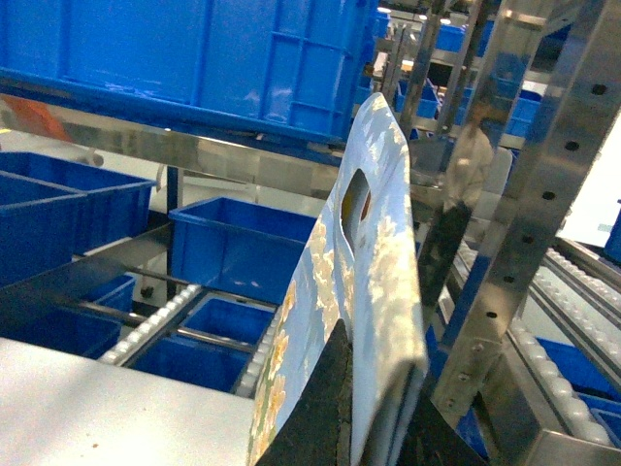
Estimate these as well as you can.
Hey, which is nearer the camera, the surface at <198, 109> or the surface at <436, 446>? The surface at <436, 446>
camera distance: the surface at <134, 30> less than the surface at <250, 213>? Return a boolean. True
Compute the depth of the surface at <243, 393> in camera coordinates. ~61.9 cm
